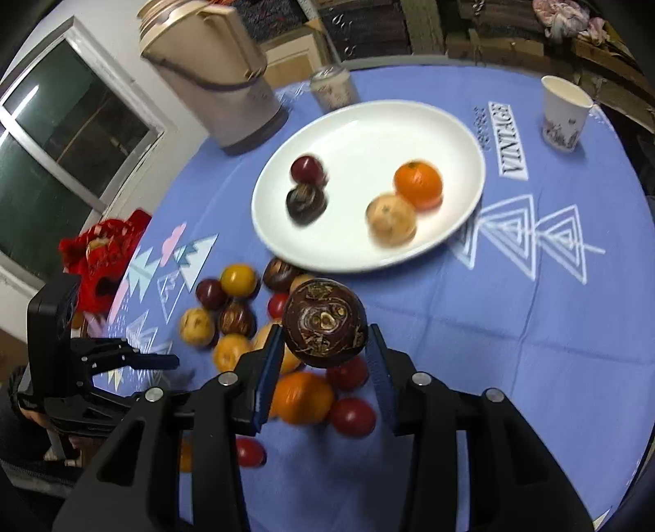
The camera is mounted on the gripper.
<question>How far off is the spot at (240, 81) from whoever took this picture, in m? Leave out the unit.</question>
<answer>0.314</answer>
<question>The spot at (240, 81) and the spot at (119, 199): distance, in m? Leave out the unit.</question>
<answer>1.110</answer>
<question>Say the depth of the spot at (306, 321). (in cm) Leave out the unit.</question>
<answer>10.9</answer>
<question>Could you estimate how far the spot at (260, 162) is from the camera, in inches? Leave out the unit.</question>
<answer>15.0</answer>
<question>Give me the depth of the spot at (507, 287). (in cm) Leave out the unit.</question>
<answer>16.5</answer>
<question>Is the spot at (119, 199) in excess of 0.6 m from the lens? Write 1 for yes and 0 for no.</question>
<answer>1</answer>
